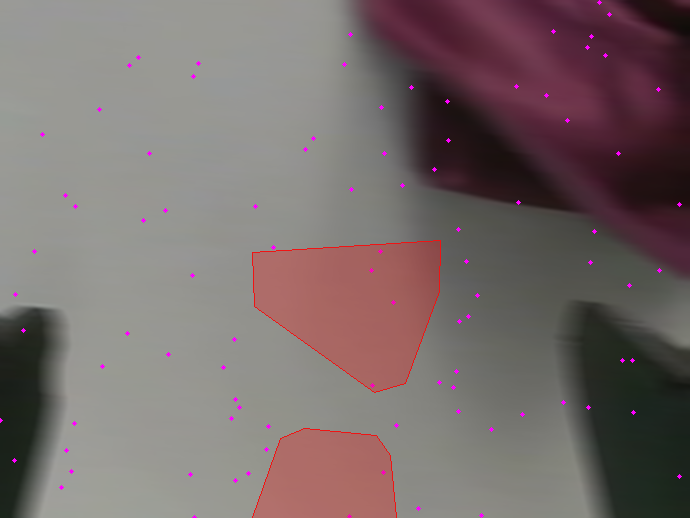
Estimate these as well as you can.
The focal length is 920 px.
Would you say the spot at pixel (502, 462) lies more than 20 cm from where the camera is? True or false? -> true
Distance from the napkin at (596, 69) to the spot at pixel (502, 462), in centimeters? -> 19.7
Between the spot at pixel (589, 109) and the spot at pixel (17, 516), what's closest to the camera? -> spot at pixel (17, 516)
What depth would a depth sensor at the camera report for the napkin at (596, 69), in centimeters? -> 45.6
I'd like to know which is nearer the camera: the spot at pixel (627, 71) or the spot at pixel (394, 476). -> spot at pixel (394, 476)
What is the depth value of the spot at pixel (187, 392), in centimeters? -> 34.7
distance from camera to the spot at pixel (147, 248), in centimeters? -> 34.4
